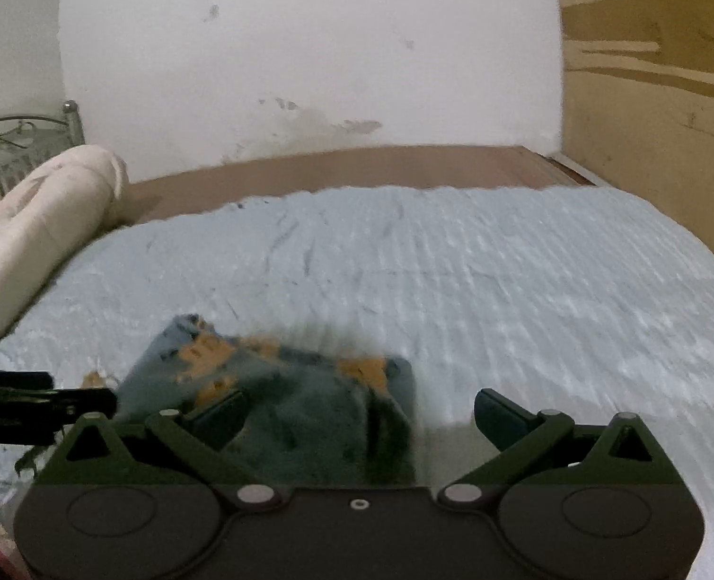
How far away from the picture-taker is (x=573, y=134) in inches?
41.85

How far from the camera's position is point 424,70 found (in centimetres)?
113.9

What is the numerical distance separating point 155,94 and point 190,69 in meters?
0.22

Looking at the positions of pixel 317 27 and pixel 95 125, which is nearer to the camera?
pixel 317 27

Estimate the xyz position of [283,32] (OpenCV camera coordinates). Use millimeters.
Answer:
(-287, -1008, 1090)

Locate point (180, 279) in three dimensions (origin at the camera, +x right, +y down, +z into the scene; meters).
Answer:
(-0.241, -0.016, 0.443)

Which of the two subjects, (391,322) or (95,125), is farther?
(95,125)

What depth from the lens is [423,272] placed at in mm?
376

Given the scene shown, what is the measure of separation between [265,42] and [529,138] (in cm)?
111.7

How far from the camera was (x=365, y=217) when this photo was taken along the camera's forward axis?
50.4 centimetres

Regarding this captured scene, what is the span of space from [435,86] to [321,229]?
1.02m

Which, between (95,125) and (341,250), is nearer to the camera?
(341,250)

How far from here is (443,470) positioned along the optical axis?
0.595 feet

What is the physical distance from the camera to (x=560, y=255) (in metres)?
0.38

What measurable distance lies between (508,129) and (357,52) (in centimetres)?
65.9

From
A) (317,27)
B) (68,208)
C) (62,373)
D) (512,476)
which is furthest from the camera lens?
(317,27)

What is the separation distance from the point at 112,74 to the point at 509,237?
1850 millimetres

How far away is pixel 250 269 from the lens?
0.44m

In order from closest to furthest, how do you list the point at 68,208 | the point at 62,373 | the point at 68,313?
the point at 62,373 < the point at 68,313 < the point at 68,208

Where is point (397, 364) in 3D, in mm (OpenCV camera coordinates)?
(28, 51, 241)

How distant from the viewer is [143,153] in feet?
4.62

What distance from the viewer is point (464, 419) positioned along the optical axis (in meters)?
0.21

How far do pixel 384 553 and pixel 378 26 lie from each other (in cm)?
144.9
